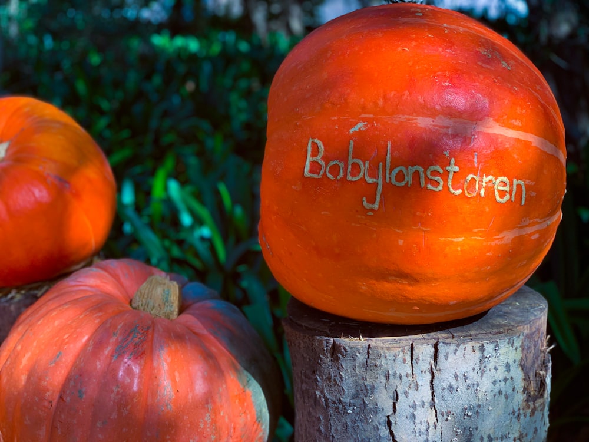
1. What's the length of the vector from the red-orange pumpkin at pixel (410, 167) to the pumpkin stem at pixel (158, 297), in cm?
Estimated: 35.9 centimeters.
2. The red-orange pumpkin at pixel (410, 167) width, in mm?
The red-orange pumpkin at pixel (410, 167): about 326 millimeters.
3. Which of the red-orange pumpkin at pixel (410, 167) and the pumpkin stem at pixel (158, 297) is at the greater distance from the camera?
I'd go with the pumpkin stem.
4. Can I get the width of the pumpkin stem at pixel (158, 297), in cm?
Just about 4.9 centimeters.
